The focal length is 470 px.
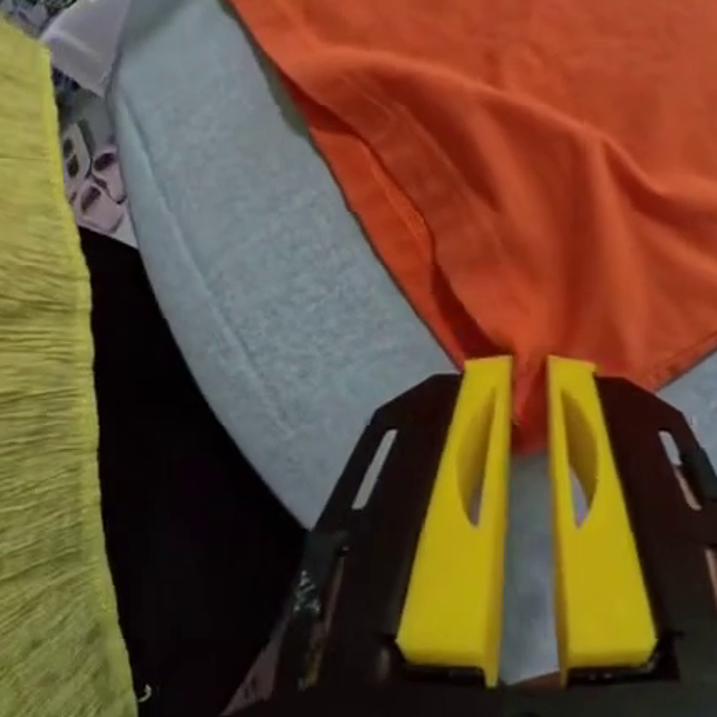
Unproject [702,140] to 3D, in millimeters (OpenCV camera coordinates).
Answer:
(182, -130, 197)

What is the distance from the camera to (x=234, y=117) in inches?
12.17

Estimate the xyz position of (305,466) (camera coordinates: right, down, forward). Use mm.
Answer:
(-33, 61, 276)

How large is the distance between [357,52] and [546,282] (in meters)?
0.195

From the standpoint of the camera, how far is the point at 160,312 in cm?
32.5

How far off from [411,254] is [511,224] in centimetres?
5.7

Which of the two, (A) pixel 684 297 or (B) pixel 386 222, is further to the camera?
(B) pixel 386 222

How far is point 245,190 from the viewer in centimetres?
30.0

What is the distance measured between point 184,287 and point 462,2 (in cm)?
25.6

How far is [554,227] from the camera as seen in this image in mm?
228

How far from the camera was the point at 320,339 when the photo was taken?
0.275 metres

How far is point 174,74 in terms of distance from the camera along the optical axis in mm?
337

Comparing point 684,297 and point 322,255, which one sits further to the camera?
point 322,255

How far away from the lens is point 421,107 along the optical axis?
0.837 feet

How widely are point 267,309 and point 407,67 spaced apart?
168mm

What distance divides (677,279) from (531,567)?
0.178 m

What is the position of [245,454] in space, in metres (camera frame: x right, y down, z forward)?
(-0.072, 0.057, 0.291)

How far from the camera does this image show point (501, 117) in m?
0.240

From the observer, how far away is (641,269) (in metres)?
0.208

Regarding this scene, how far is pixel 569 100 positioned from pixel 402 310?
0.155 metres
